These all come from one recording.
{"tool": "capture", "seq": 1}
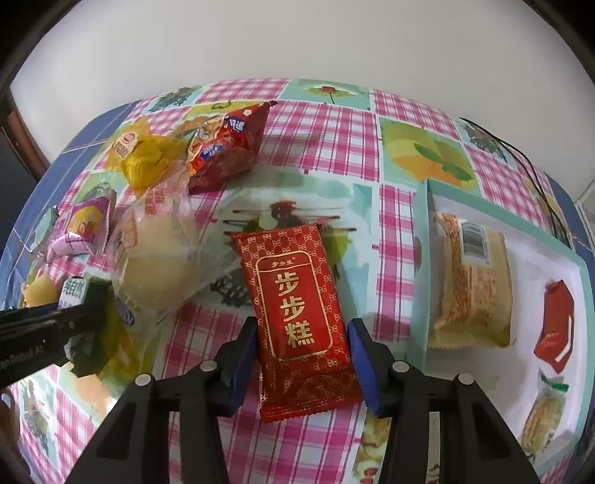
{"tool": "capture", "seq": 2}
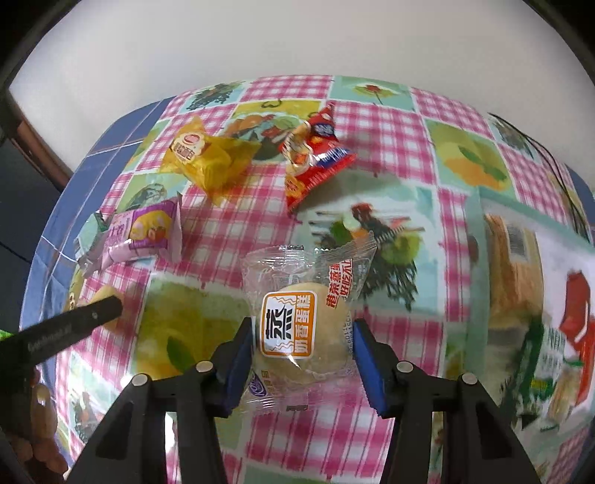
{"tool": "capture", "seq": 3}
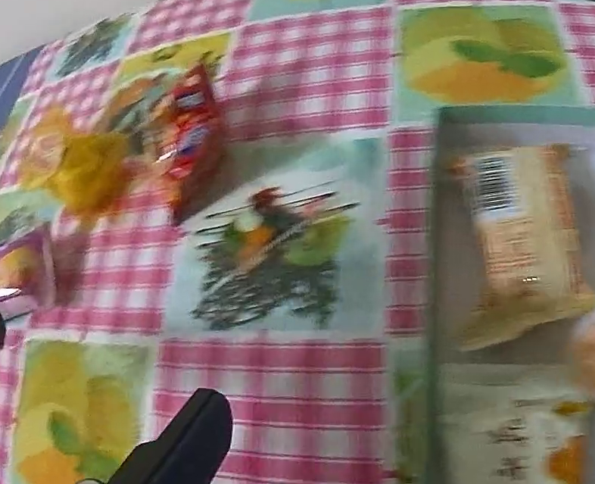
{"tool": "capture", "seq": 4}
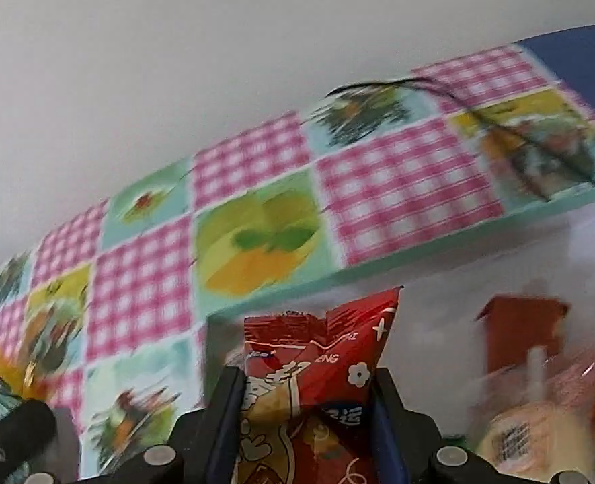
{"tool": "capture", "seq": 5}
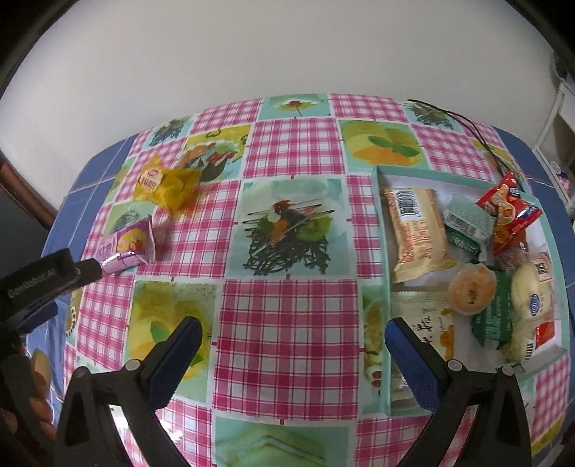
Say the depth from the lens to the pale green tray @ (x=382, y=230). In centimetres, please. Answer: It's 17.6 centimeters away.
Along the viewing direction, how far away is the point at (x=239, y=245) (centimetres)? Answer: Approximately 22.0 centimeters.
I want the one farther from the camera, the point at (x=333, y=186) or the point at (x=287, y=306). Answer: Farther: the point at (x=333, y=186)
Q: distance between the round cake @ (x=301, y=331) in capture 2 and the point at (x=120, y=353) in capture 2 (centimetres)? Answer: Roughly 18.7 centimeters in a straight line.
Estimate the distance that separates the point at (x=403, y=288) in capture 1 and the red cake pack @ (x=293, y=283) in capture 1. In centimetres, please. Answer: Around 7.2 centimeters.
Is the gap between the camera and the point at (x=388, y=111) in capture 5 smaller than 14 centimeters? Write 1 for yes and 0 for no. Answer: 0
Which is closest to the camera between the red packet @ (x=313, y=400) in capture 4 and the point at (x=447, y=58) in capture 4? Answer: The red packet @ (x=313, y=400) in capture 4 sits closer.
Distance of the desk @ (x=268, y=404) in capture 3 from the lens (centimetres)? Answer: 21.3 centimeters, roughly.
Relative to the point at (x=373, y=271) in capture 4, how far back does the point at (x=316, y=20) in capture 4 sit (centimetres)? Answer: It's 11.8 centimeters farther away.
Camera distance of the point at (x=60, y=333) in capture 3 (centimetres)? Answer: Roughly 27.5 centimeters from the viewpoint.
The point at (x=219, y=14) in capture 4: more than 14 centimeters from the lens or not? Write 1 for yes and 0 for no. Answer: 1
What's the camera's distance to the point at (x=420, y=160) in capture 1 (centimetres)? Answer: Roughly 18.9 centimeters.
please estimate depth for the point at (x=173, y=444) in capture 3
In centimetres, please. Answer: Depth: 8.7 centimeters.
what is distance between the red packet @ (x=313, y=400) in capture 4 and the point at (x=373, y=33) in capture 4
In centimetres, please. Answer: Estimated: 39.3 centimeters.
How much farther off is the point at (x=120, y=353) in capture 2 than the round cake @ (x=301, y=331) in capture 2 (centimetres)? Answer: Looks like 5.5 centimeters.
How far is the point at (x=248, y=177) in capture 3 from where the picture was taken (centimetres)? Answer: About 28.2 centimeters.
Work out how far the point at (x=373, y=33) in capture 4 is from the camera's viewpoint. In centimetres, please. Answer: 38.7 centimeters.
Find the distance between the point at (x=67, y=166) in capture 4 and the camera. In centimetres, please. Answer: Somewhere near 44.1 centimeters.
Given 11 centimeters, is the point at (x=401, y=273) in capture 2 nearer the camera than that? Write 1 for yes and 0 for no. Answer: 0
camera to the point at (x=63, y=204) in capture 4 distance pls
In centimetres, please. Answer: I'd estimate 47.2 centimeters.
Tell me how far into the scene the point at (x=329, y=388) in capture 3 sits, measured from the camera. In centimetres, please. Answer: Maybe 20.8 centimeters.
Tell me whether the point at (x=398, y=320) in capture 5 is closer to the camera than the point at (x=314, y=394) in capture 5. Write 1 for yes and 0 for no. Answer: 1
